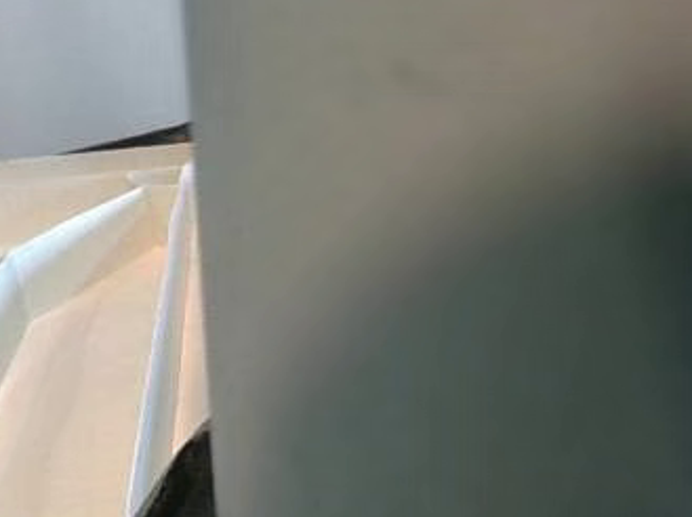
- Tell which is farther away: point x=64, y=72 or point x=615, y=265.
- point x=64, y=72
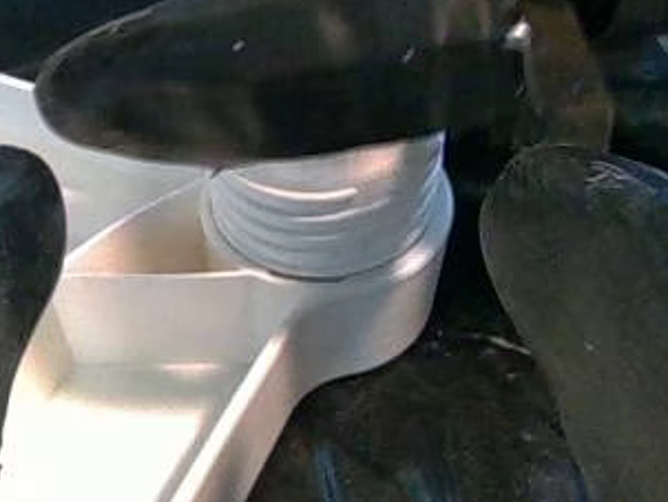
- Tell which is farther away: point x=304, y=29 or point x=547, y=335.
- point x=304, y=29
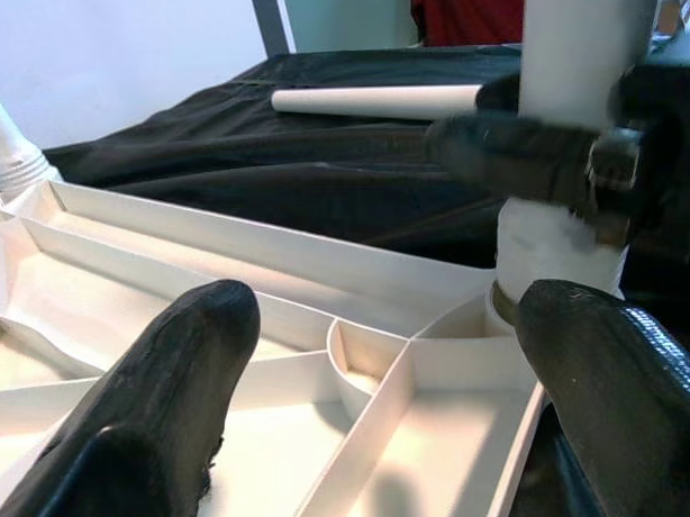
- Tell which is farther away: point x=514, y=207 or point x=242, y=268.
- point x=242, y=268
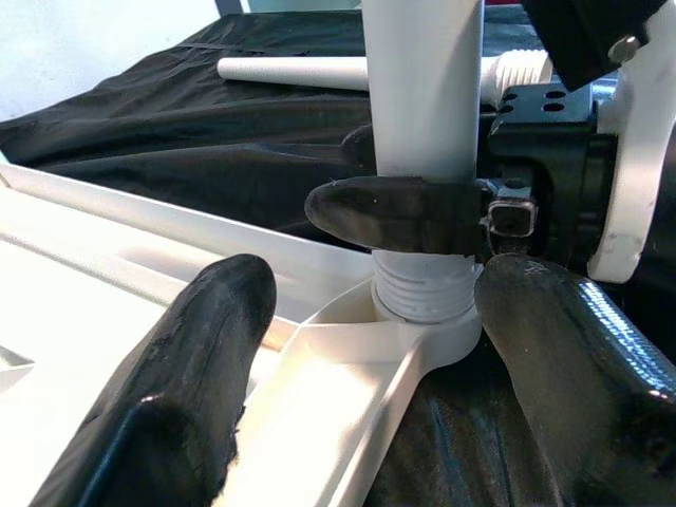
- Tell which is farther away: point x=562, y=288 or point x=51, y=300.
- point x=51, y=300
